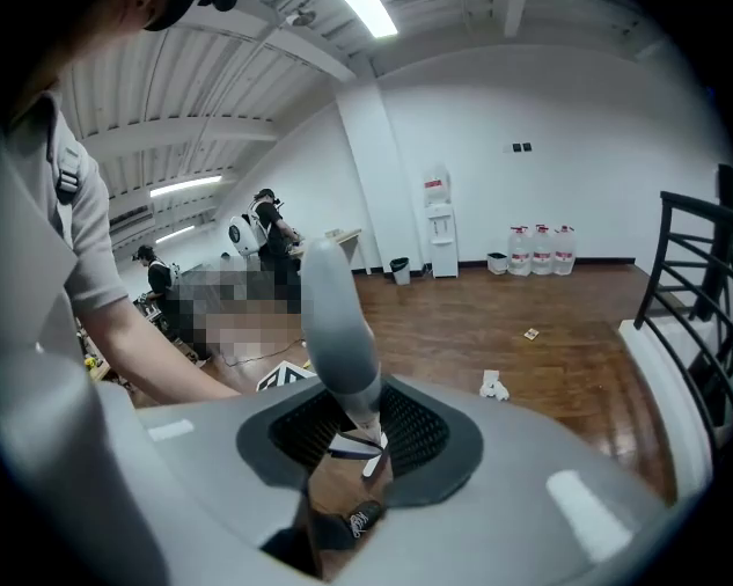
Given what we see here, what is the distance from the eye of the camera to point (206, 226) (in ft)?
13.669

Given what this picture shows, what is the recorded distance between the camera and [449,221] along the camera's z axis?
172.2 cm

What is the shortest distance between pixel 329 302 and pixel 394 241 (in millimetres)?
2239

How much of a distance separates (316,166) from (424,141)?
1.564 m

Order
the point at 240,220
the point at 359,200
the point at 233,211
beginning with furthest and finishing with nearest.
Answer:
1. the point at 233,211
2. the point at 359,200
3. the point at 240,220

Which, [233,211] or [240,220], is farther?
[233,211]

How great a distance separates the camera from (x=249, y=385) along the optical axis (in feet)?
4.211

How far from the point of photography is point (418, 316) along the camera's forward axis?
5.073ft

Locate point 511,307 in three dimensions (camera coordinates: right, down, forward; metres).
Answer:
(1.236, 0.131, 1.249)

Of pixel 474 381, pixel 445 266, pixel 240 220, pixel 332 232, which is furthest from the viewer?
pixel 332 232

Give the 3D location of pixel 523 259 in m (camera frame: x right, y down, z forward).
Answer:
(1.714, -0.348, 1.510)

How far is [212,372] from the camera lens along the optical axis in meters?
1.518

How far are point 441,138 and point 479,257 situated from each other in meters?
1.491

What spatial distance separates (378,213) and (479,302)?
5.043ft

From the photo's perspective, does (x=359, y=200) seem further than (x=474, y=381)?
Yes

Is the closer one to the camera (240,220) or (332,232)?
(240,220)

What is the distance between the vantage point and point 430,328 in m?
1.368

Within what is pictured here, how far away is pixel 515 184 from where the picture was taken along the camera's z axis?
4.514 feet

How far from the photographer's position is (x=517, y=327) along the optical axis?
1057mm

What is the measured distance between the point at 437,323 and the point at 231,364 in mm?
2159

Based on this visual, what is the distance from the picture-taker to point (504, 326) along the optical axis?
1115mm

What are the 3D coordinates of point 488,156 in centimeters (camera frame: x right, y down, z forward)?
(131.9, -145.8, 136.3)

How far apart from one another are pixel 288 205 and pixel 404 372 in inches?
124.73
